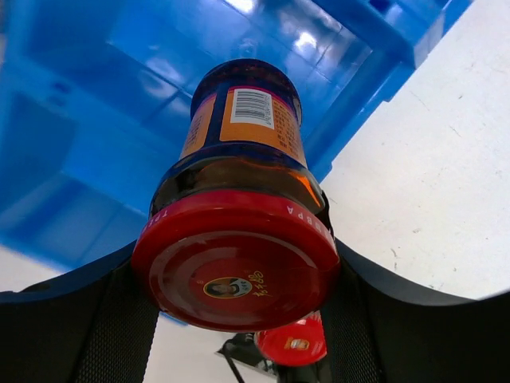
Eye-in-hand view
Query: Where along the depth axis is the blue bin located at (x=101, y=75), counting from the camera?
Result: 23.2 cm
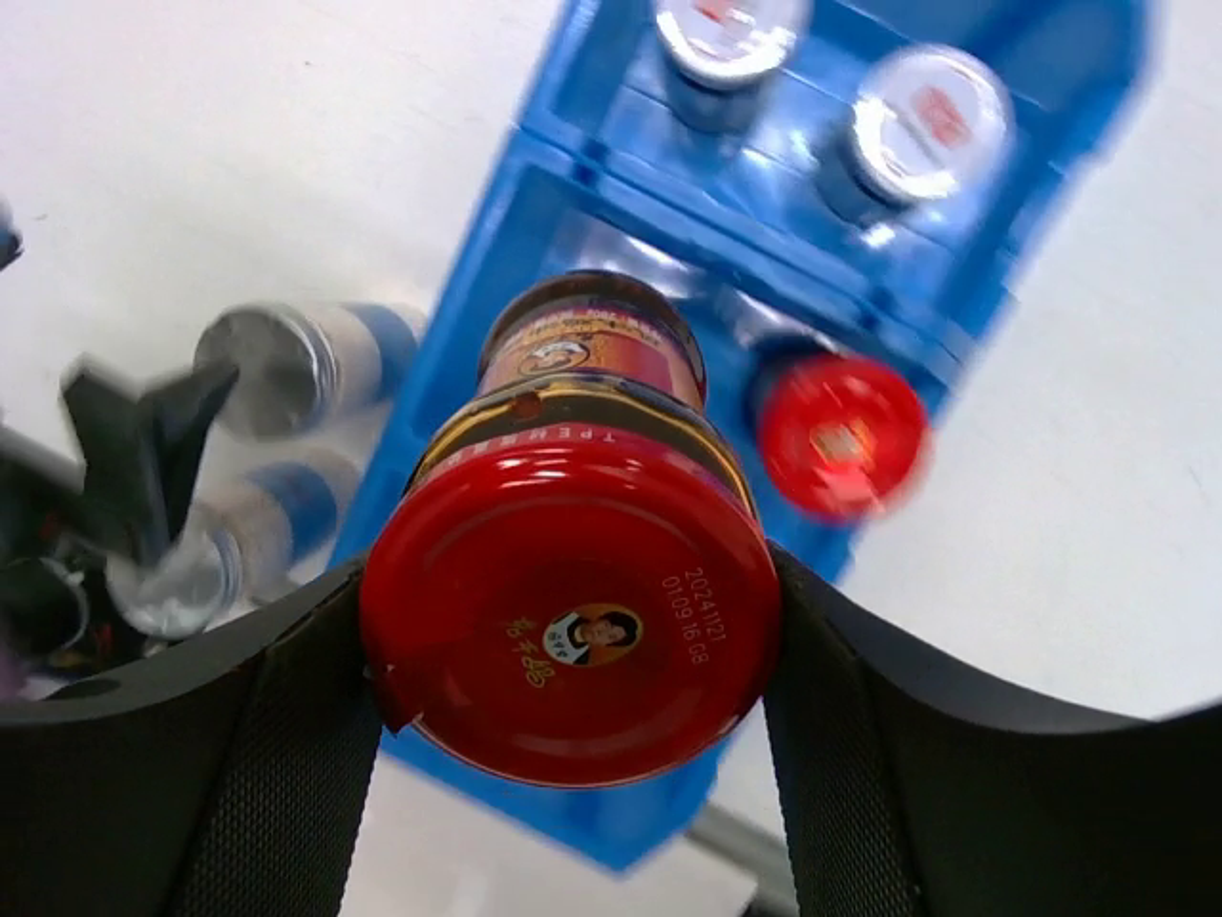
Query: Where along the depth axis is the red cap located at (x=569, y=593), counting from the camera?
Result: 10.9 cm
